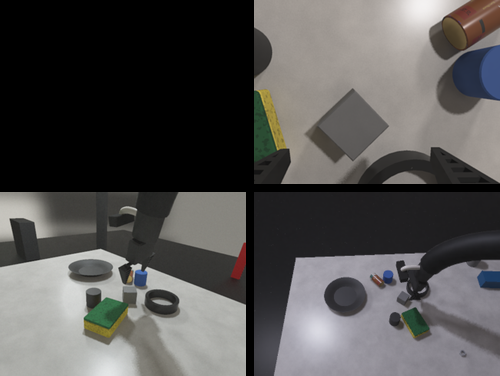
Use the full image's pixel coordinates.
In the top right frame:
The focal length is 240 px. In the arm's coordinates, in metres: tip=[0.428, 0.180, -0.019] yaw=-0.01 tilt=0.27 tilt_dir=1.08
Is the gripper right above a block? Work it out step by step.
Block: at (352, 124)
Where the gripper would land: (356, 136)
Gap right in the picture: about -0.003 m
Gap up in the picture: about 0.008 m
Picture right, in the arm's axes = (cos(yaw), sin(yaw)) = (cos(-0.01), sin(-0.01)) = (1.000, -0.010)
Picture up, in the arm's axes = (-sin(yaw), cos(yaw)) = (0.010, 1.000)
Move = gap right * picture right + gap up * picture up = -0.003 * (1.000, -0.010) + 0.008 * (0.010, 1.000) = (-0.003, 0.008) m
New position = tip + move = (0.428, 0.180) + (-0.003, 0.008) = (0.425, 0.188) m
Distance to move = sqrt((-0.003)^2 + 0.008^2) = 0.009 m
Lined up (within 0.02 m)? 0.009 < 0.02, so yes
